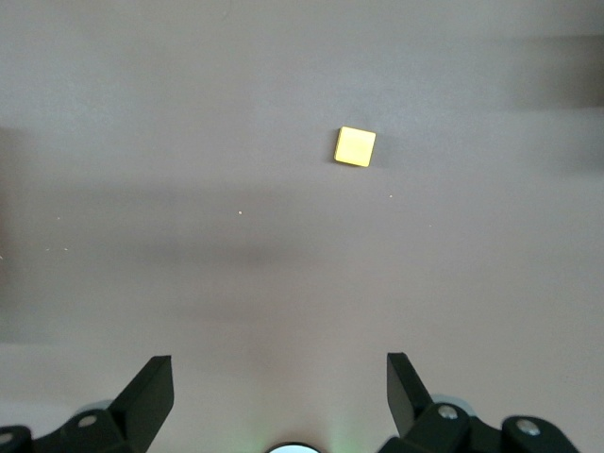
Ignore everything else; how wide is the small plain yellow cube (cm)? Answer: 5.2 cm.
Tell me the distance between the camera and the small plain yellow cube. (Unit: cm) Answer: 53.1 cm.
